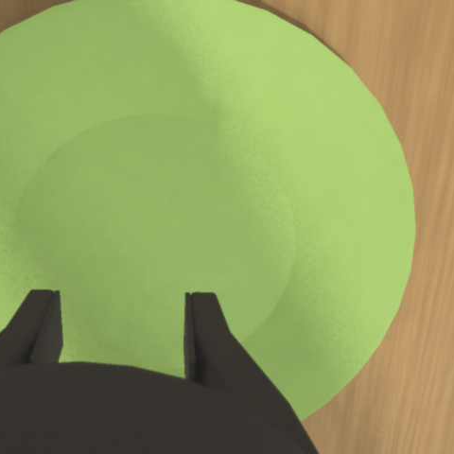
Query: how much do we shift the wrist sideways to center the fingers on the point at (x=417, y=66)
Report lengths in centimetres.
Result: 12.4 cm right or so.
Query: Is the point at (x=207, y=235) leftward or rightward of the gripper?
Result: Right.
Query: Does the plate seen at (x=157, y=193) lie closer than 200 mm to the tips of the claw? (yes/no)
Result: yes
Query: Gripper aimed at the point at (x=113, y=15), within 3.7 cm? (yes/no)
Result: no
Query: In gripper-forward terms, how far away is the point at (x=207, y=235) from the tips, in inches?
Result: About 5.2 in.
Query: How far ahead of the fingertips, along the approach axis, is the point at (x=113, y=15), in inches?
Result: Approximately 4.5 in.
